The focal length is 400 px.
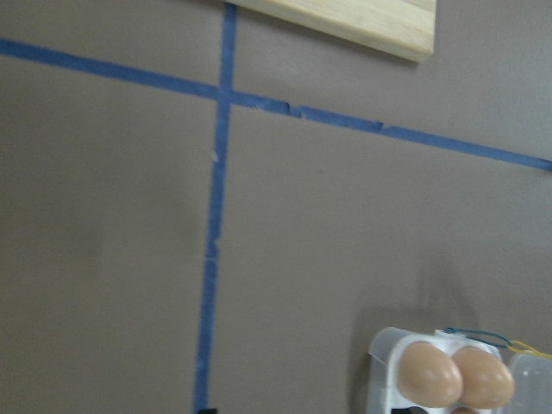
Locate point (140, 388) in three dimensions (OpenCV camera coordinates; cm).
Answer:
(-9.0, 11.8, 26.4)

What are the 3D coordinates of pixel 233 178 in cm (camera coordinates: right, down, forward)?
(-3.1, -2.2, 29.1)

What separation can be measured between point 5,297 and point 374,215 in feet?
0.868

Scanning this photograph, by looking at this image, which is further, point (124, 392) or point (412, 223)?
point (412, 223)

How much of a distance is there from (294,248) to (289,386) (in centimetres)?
10.2

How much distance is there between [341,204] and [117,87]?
18.4 cm

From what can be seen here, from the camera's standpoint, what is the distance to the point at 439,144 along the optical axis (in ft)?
1.165

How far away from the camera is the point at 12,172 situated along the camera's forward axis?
246 mm

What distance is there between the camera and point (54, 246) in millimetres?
252

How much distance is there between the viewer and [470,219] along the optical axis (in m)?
0.364

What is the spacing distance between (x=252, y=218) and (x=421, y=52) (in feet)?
0.663

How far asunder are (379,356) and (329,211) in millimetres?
118

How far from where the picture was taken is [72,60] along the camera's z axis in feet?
0.849

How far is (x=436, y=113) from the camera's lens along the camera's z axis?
35.6 centimetres

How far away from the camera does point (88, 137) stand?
0.260 meters

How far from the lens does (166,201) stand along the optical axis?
0.275 metres

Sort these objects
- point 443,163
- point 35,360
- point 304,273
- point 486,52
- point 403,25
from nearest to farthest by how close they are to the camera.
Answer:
1. point 35,360
2. point 304,273
3. point 403,25
4. point 443,163
5. point 486,52

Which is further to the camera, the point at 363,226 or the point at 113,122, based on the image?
the point at 363,226

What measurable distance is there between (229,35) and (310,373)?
0.847 feet

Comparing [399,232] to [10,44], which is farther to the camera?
[399,232]

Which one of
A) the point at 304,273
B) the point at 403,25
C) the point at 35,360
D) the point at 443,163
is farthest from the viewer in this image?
the point at 443,163

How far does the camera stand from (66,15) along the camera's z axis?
259 millimetres

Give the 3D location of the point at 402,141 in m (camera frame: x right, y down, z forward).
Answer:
(0.107, -0.058, 0.342)
